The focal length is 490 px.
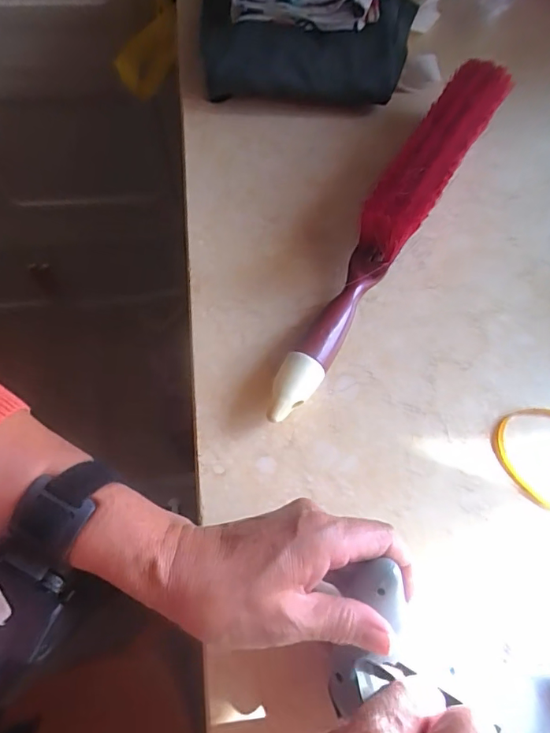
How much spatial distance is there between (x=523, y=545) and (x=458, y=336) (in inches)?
6.46

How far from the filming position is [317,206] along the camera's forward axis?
440 millimetres

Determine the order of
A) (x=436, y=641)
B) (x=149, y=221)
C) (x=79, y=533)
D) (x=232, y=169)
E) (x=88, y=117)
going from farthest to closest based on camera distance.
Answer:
(x=149, y=221), (x=88, y=117), (x=232, y=169), (x=436, y=641), (x=79, y=533)

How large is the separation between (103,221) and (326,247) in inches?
32.36

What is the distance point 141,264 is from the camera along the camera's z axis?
118.2 centimetres

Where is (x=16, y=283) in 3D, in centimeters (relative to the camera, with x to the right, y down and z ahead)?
(-65.2, -20.9, 122.3)

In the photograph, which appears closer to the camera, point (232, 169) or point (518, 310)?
point (518, 310)

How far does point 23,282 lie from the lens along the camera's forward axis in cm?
122.2

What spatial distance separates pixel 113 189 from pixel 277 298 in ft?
2.33

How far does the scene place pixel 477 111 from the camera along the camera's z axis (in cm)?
40.8

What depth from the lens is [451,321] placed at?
1.333ft

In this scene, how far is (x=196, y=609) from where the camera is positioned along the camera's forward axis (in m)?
0.24

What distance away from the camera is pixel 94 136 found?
84.5 cm

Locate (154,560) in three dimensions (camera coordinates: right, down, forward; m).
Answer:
(-0.062, 0.099, 0.248)

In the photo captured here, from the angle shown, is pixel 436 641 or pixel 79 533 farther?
pixel 436 641

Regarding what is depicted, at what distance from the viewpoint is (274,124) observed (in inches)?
18.84

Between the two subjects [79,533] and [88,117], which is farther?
[88,117]

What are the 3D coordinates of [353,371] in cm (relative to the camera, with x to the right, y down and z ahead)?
(6.2, 0.4, 38.3)

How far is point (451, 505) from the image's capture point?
0.35 meters

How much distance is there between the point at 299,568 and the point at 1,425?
178 millimetres

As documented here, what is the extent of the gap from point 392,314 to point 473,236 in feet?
0.36

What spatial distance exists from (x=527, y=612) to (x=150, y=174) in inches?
36.04

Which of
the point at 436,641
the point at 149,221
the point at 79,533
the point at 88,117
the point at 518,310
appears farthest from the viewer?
the point at 149,221
